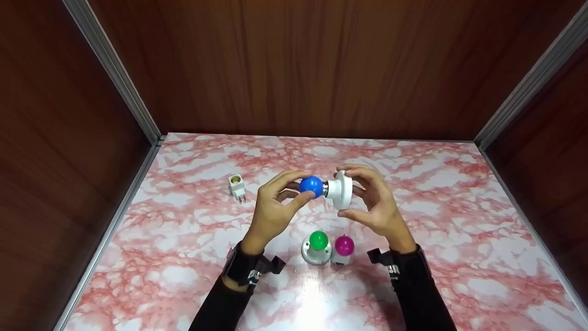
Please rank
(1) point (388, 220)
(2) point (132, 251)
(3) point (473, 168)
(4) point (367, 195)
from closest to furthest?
(1) point (388, 220) → (4) point (367, 195) → (2) point (132, 251) → (3) point (473, 168)

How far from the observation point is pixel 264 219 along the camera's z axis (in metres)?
0.407

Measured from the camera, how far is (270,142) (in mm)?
857

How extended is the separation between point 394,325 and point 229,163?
611mm

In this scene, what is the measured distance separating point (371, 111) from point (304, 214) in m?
0.417

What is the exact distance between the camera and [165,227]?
2.130 ft

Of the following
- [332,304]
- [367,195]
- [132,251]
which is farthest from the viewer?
[132,251]

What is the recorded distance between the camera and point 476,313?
0.525 m

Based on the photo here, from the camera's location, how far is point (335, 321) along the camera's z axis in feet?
1.688

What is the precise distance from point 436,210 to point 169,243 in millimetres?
727

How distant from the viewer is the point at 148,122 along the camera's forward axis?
2.746 feet

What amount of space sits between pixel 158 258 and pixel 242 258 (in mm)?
319

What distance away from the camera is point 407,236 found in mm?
433

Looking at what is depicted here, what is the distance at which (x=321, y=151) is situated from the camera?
32.67 inches

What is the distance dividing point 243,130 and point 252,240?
54.1 cm

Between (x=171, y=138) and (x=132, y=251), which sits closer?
(x=132, y=251)

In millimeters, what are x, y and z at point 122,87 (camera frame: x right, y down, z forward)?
(-498, -239, 724)

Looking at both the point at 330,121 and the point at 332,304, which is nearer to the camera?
the point at 332,304

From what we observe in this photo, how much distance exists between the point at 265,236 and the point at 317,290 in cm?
24.0

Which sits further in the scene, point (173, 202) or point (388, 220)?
point (173, 202)

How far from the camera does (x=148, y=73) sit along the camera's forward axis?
28.21 inches

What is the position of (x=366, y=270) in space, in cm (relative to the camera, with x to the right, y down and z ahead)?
(18.6, 24.7, 58.3)

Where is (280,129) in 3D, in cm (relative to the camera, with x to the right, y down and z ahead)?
(-3.0, -13.8, 86.4)
